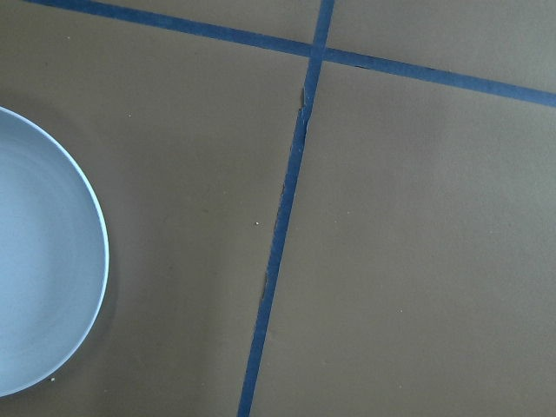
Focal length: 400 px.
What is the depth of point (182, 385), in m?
0.33
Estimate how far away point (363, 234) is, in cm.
32.3
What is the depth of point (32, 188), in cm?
31.4
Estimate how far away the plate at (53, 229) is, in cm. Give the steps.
True size ≈ 17.8 cm
Opposite edges: (54, 140), (54, 371)
Size in pixels = 371 - 140 = 231 px
Depth = focal length * true size / size in pixels = 400 * 17.8 / 231 = 30.8 cm
